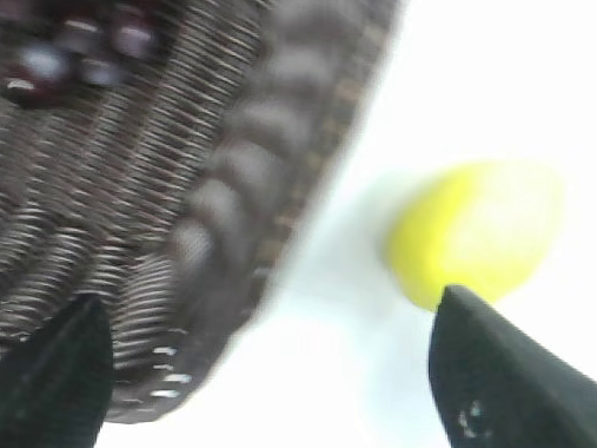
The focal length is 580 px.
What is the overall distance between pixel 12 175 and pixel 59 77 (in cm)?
5.0

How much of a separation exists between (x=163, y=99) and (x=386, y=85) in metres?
0.101

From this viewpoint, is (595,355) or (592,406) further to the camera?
(595,355)

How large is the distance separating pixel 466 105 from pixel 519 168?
0.037 m

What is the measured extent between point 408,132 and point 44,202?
0.170m

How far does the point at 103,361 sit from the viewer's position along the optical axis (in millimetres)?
112

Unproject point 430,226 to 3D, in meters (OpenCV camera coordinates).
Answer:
(0.059, 0.001, 0.261)

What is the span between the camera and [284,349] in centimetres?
28.0

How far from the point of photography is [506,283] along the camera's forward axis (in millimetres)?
259

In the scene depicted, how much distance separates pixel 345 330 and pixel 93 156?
14.4 cm

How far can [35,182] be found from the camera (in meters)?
0.264

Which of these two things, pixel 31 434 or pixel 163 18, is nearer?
pixel 31 434

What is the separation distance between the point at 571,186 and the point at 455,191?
0.193 ft

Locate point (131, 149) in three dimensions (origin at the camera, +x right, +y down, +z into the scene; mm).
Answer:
(-77, -34, 264)

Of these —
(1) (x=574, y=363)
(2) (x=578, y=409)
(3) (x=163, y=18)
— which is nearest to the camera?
(2) (x=578, y=409)

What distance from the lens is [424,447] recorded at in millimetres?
297

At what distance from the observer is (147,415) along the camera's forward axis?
0.626 ft

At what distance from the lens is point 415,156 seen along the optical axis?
0.872 ft

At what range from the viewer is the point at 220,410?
0.284 meters

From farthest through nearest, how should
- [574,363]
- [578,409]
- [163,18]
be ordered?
1. [574,363]
2. [163,18]
3. [578,409]

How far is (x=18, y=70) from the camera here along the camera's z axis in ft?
0.830

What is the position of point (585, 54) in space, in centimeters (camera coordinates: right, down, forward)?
(12.9, -7.6, 26.4)
